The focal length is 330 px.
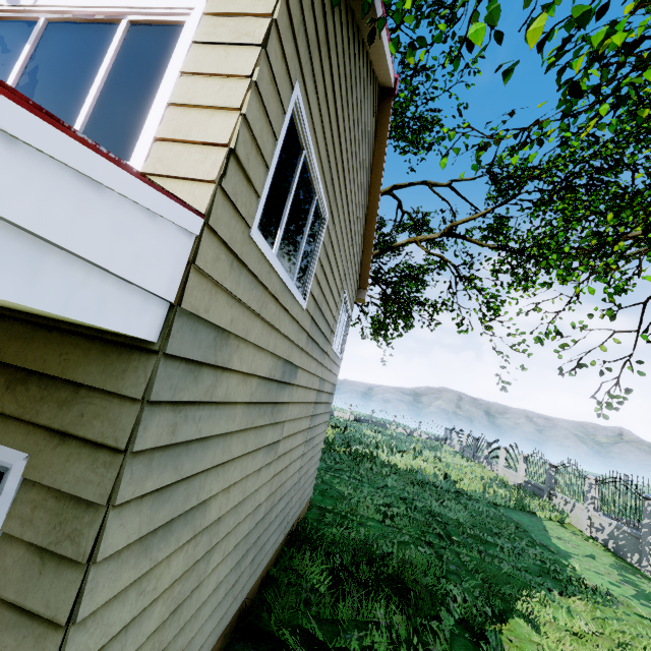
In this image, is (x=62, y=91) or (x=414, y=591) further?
(x=414, y=591)

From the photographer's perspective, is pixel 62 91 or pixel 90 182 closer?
pixel 90 182

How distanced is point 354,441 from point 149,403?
2082 centimetres

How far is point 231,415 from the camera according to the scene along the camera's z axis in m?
2.68

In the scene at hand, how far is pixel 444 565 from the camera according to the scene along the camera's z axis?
22.6 ft

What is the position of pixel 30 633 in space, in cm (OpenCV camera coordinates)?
(-132, 137, 145)

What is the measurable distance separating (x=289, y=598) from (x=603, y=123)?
7658 millimetres

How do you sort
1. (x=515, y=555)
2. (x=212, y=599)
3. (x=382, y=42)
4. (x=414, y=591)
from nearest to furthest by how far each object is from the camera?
(x=212, y=599) → (x=382, y=42) → (x=414, y=591) → (x=515, y=555)

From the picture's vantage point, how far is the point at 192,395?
2.03m

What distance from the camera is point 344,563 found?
20.9ft

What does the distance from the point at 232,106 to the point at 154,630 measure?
3369 mm

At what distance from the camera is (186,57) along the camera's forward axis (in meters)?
2.13

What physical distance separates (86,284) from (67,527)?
46.9 inches

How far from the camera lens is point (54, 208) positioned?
3.45 ft

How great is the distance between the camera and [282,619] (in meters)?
4.33

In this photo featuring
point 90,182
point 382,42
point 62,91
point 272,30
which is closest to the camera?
point 90,182

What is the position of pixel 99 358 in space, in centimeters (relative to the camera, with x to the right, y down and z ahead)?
(-120, 17, 172)

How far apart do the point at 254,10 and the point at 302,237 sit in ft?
6.44

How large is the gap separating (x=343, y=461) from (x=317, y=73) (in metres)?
15.8

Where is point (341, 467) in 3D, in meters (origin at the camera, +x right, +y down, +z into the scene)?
(0.71, 6.36, 14.59)

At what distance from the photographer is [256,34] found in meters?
2.09

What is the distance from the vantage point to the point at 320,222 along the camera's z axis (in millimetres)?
4402

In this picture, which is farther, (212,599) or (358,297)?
(358,297)
